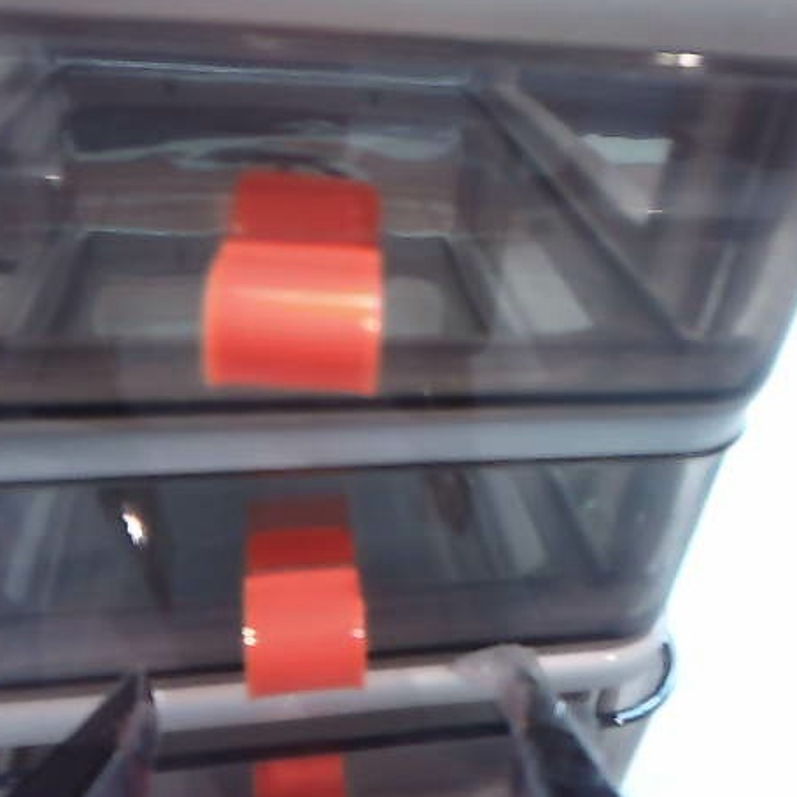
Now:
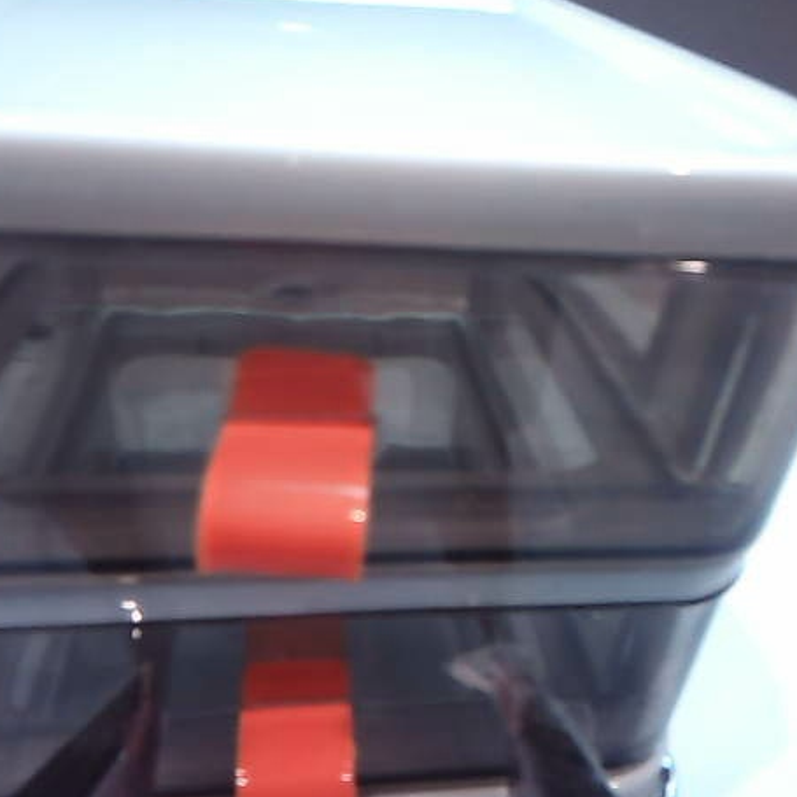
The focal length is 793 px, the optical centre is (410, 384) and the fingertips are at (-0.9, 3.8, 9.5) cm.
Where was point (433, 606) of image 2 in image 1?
[436, 460]
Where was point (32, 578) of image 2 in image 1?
[31, 426]
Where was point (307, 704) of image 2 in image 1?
[312, 569]
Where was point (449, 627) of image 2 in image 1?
[449, 495]
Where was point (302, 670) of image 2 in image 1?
[304, 532]
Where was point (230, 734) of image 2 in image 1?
[234, 604]
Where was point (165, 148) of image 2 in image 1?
out of view
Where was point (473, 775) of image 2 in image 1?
[472, 647]
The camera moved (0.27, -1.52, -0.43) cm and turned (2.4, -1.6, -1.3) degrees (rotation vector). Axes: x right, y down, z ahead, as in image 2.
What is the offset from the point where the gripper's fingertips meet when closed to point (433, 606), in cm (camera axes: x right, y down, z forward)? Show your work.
In image 1: (436, 460)
Lens distortion: small
Without the rotation = (436, 460) rotated by (-2.4, 1.6, 1.3) degrees = (456, 495)
Parallax in y = 495 - 606 = -111 px
Pixels from centre = 495 - 384 = 111 px
Depth = (focal length * move down - pixels from centre * move ahead) / parallax = (793 * (-1.52) - 111 * (-0.43)) / (-111) = (-1205.36 - (-47.73)) / (-111) = -1157.63 / (-111) = 10.4 cm
Right of the camera = (x - centre x) * depth / focal length = (433 - 410) * 10.4 / 793 = 0.3 cm
Down from the camera = (y - centre y) * depth / focal length = (606 - 384) * 10.4 / 793 = 2.9 cm
From the fingertips = (right, down, depth) - fingertips = (0.3, 2.9, 10.4) - (-0.9, 3.8, 9.5) = (1.2, -0.9, 0.9) cm
Would closing now pinch that exact spot? maybe
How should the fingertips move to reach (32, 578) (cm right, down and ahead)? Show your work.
In image 1: (31, 426)
Lens distortion: small
Without the rotation = (31, 426) rotated by (-2.4, 1.6, 1.3) degrees = (56, 450)
Parallax in y = 450 - 578 = -128 px
Pixels from centre = 450 - 384 = 66 px
Depth = (focal length * move down - pixels from centre * move ahead) / parallax = (793 * (-1.52) - 66 * (-0.43)) / (-128) = (-1205.36 - (-28.38)) / (-128) = -1176.98 / (-128) = 9.2 cm
Right of the camera = (x - centre x) * depth / focal length = (32 - 410) * 9.2 / 793 = -4.4 cm
Down from the camera = (y - centre y) * depth / focal length = (578 - 384) * 9.2 / 793 = 2.3 cm
From the fingertips = (right, down, depth) - fingertips = (-4.4, 2.3, 9.2) - (-0.9, 3.8, 9.5) = (-3.5, -1.5, -0.3) cm
Would closing now pinch that exact spot? maybe
